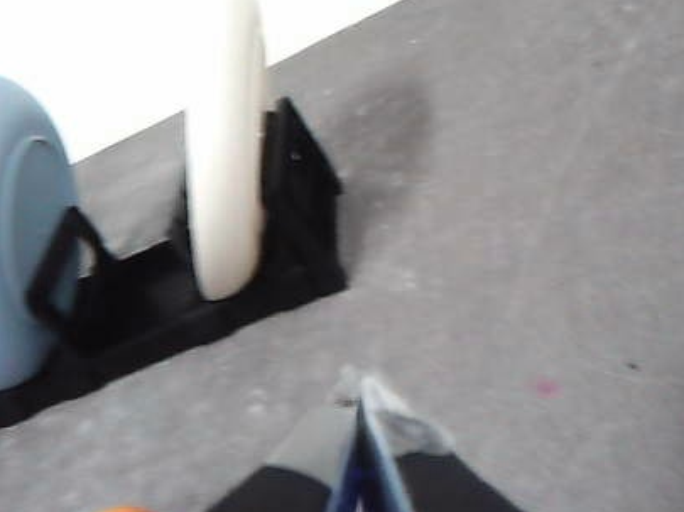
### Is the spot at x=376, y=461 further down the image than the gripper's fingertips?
yes

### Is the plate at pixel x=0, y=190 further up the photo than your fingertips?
yes

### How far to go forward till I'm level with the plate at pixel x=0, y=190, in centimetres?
29.0 cm

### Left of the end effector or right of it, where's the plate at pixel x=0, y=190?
left

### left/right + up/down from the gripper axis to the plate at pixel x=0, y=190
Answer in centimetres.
19.8 cm left and 5.0 cm down

